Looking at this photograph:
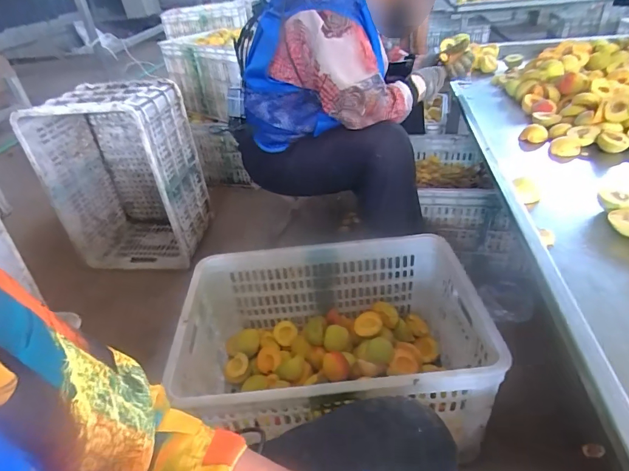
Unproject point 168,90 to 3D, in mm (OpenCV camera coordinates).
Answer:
(-412, -410, 1131)

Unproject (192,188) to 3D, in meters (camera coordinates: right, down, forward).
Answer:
(-0.392, -0.151, 1.287)

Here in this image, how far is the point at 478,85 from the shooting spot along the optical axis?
129.5 centimetres

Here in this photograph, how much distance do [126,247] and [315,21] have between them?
950 millimetres

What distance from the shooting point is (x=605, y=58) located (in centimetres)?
112.0

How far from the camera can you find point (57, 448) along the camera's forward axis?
0.203 metres

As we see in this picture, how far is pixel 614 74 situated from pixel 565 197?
476mm

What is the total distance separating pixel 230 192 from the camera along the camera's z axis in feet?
5.113

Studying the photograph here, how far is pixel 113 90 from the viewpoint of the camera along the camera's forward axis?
3.673 feet

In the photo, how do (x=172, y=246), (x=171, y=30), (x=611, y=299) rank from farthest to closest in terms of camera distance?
(x=171, y=30), (x=172, y=246), (x=611, y=299)

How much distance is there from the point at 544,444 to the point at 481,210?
52.6cm

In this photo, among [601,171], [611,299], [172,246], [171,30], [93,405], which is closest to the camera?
[93,405]

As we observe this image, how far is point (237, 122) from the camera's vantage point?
3.664ft

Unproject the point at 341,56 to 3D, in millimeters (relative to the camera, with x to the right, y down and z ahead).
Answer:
(59, -397, 891)

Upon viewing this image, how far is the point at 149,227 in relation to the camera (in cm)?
144.1

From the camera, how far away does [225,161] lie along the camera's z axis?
62.67 inches

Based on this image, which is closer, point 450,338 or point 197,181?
point 450,338

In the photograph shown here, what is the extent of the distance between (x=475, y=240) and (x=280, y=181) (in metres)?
0.552

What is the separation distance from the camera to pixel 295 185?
1070 mm

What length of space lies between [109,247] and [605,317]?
135.4cm

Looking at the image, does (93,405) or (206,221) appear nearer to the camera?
(93,405)

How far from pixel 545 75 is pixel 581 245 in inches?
27.54

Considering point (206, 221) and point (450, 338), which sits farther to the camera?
point (206, 221)
